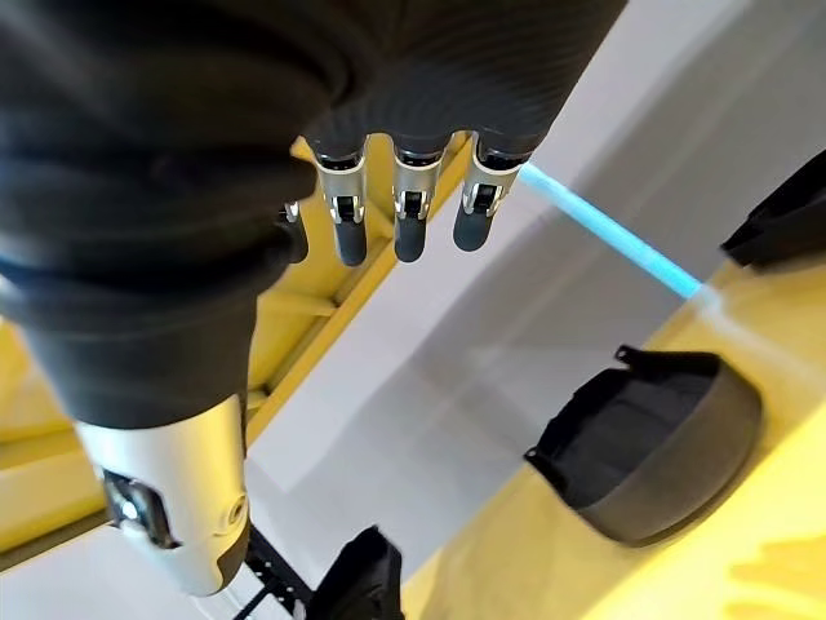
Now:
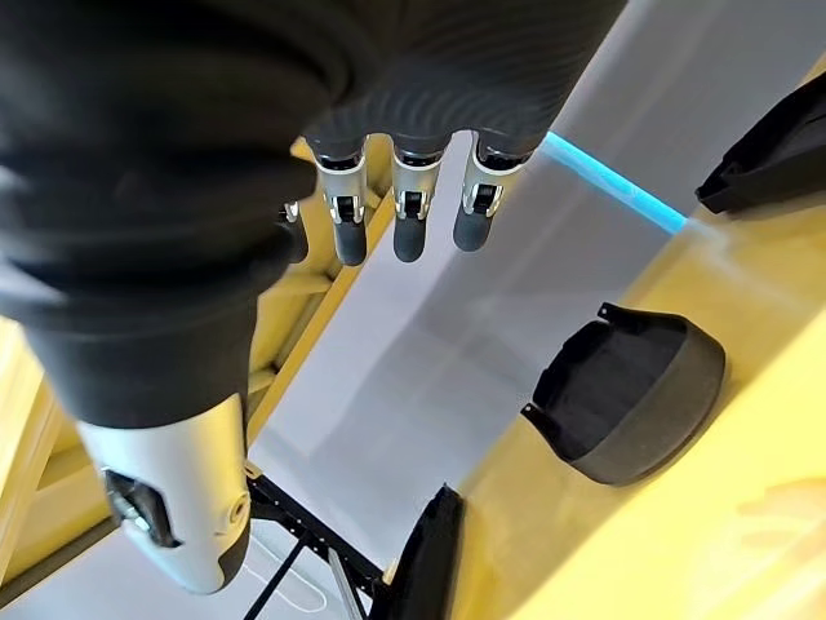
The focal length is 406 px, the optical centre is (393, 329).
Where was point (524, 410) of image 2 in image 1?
[527, 455]
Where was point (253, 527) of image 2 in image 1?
hidden
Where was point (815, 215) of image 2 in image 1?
out of view
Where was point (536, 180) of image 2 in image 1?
[546, 232]
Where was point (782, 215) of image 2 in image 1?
[816, 267]
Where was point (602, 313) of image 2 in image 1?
[619, 356]
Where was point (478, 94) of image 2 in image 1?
on the gripper
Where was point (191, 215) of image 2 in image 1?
on the gripper
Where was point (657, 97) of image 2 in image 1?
[675, 167]
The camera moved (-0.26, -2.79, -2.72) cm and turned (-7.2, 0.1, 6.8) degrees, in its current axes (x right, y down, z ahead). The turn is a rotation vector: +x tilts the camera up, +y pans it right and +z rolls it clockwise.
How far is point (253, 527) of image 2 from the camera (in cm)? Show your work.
Match in image 1: hidden, so can't triangulate
Depth ≈ 101.7 cm
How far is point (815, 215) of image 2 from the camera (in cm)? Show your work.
Match in image 1: out of view, so can't triangulate
Depth ≈ 26.5 cm
